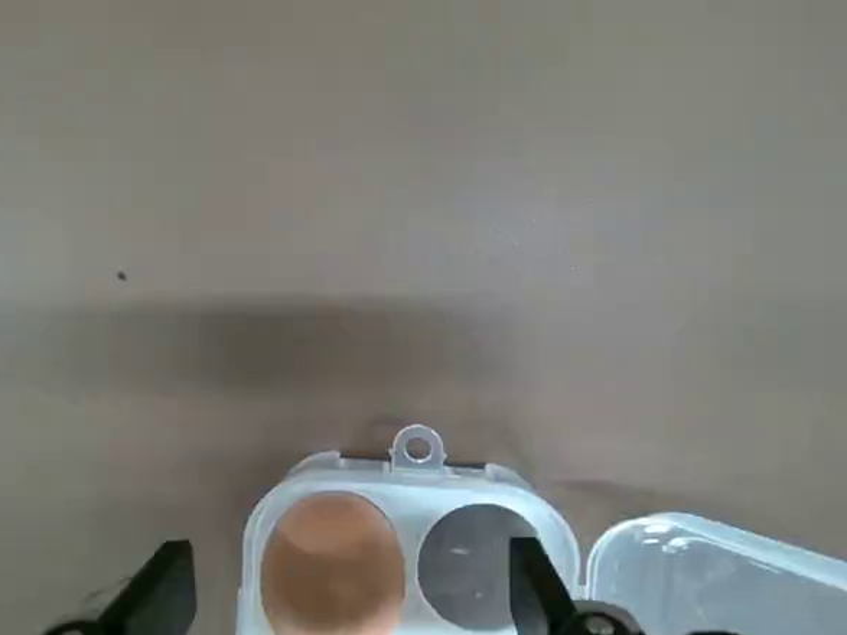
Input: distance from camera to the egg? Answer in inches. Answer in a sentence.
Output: The distance between the lens and the egg is 6.1in.
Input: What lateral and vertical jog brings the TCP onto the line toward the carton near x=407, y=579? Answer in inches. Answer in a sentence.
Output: For a straight-on approach to the carton, shift the end effector 0.6in right and 0.8in down.
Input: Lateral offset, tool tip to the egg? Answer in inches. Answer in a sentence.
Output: The left/right displacement of the egg relative to the tool tip is 0.3in left.
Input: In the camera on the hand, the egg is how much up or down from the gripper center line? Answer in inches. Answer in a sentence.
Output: For the arm to point straight at the egg, its up/down shift in the gripper's own frame is 0.4in down.
